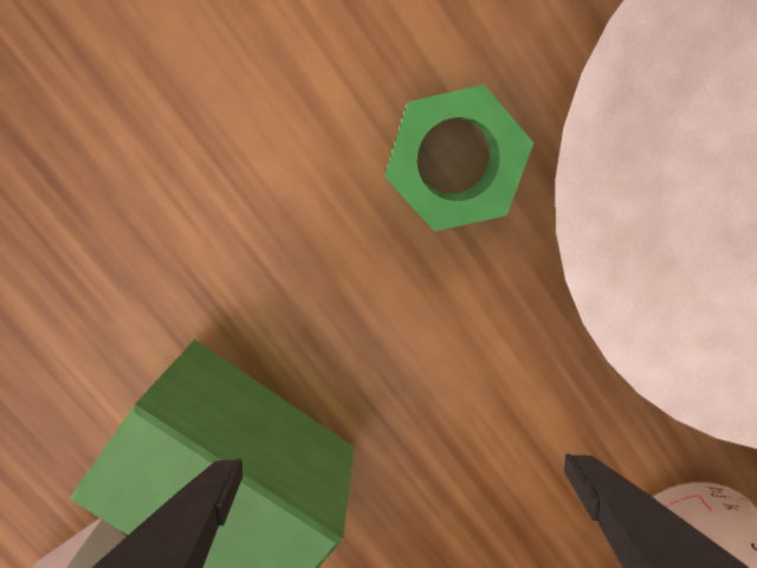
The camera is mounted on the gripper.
In the direction the gripper is pointing, how far off is the nut? Use cm. Return JSON.

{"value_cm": 4.5}

Is the block @ <227, 425> to the gripper's left or to its right? Return JSON.

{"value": "left"}

How far is the spot at <499, 246> from my fingertips? Use cm. Return JSON.

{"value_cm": 8.7}

how far do I still have to push forward to be even with the block @ <227, 425>
Use cm. Return JSON.

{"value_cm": 3.4}

Measure the gap from the fingertips to the spot at <39, 8>. Use cm. Return JSON.

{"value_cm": 17.7}

What's the spacing between the jaw tips and the spot at <680, 210>? Use cm. Return JSON.

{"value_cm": 12.3}

